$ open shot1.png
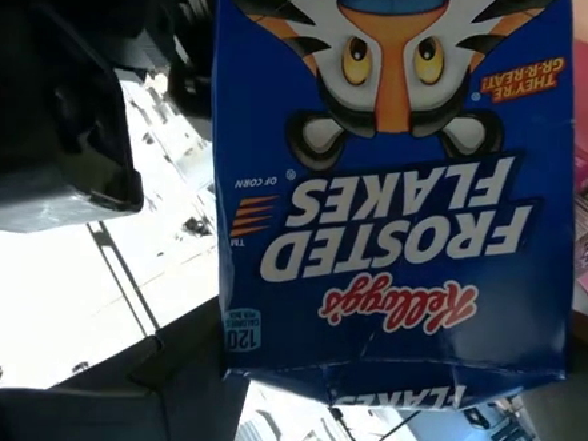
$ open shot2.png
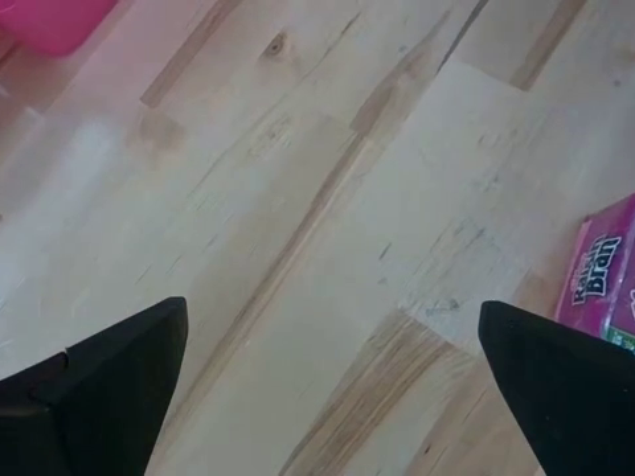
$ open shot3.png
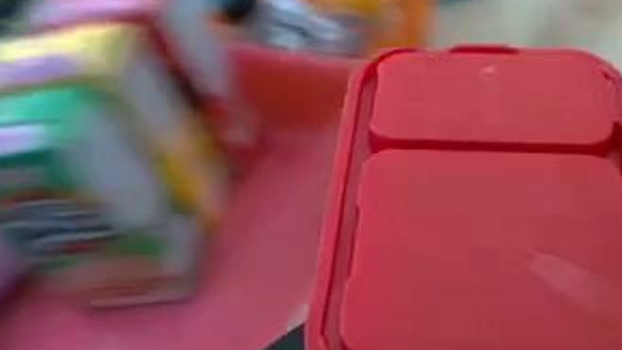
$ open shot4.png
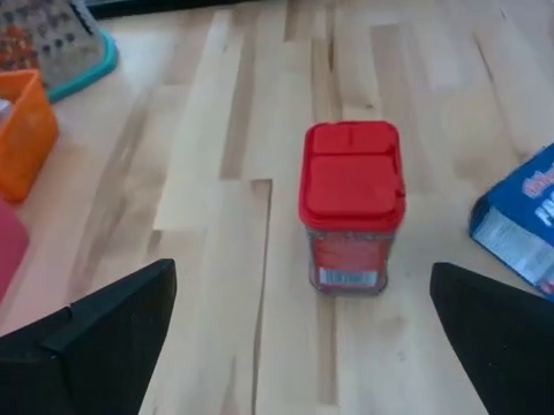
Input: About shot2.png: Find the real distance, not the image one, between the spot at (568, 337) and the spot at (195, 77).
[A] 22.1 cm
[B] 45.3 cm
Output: [A]
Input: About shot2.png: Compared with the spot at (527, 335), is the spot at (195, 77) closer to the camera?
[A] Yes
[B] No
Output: [B]
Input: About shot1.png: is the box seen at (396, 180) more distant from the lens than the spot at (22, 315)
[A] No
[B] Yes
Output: [A]
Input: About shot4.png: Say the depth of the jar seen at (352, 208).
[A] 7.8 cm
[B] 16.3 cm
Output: [B]
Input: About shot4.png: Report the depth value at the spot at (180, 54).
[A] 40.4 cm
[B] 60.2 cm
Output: [A]
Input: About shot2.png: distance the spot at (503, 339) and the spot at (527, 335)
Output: 0.9 cm.
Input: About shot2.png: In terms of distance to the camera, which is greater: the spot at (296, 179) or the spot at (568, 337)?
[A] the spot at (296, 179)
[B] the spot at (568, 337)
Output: [A]
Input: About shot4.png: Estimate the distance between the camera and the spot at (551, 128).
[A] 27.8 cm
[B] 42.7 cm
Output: [A]
